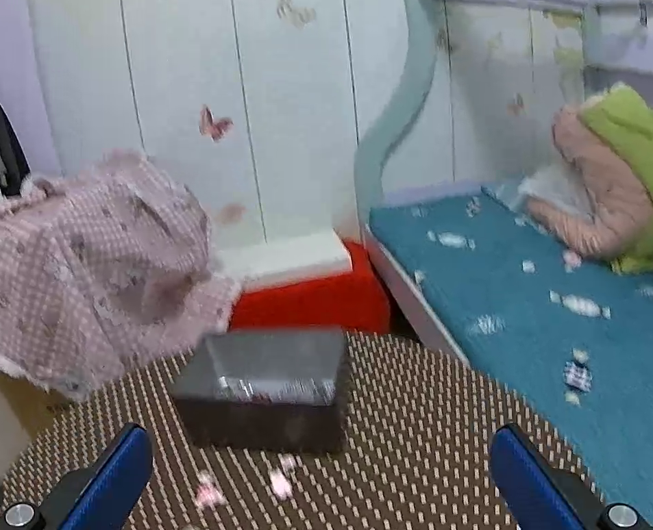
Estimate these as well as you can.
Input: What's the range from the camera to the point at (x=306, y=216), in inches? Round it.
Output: 66 in.
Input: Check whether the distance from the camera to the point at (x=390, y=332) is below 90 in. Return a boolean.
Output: True
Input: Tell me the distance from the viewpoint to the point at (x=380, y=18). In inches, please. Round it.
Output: 55 in.
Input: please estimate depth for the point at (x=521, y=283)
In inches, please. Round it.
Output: 42 in.
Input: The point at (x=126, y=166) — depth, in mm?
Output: 1252 mm.
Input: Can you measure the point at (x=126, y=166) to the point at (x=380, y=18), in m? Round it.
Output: 1.05 m.
